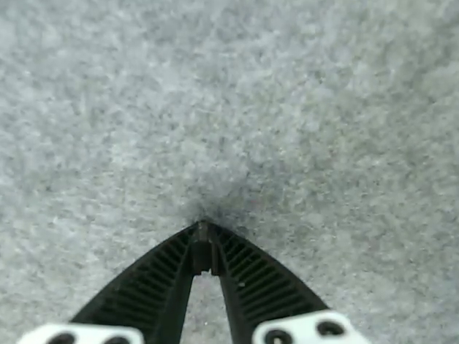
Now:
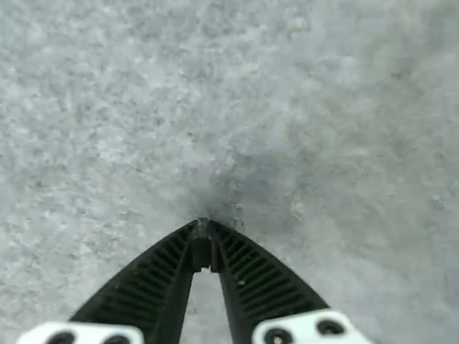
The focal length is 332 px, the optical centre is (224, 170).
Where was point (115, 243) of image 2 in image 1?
[124, 252]
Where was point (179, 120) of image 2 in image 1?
[193, 124]
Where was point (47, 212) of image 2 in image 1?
[55, 217]
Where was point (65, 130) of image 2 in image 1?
[78, 133]
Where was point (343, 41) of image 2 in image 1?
[356, 48]
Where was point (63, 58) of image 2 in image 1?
[80, 62]
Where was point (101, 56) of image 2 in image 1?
[116, 60]
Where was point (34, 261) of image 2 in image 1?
[39, 270]
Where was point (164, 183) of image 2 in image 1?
[174, 189]
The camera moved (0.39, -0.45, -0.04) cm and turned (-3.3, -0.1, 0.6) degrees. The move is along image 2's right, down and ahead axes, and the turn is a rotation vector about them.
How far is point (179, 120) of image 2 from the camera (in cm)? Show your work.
Same point in image 1: (193, 124)
Lens distortion: small
Without the rotation = (193, 124) rotated by (3.3, 0.1, -0.6) degrees = (193, 105)
Shift in y = 105 − 120 = -15 px
Pixels from centre = 105 − 170 = -65 px
Depth = (focal length × move down − pixels from centre × move ahead) / shift = (332 × (-0.45) − (-65) × (-0.04)) / (-15) = (-149.4 − 2.6) / (-15) = -152 / (-15) = 10.1 cm
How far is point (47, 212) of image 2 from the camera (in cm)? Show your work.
Same point in image 1: (55, 217)
Lens distortion: small
Without the rotation = (55, 217) rotated by (3.3, 0.1, -0.6) degrees = (57, 199)
Shift in y = 199 − 212 = -13 px
Pixels from centre = 199 − 170 = 29 px
Depth = (focal length × move down − pixels from centre × move ahead) / shift = (332 × (-0.45) − 29 × (-0.04)) / (-13) = (-149.4 − (-1.16)) / (-13) = -148.24 / (-13) = 11.4 cm
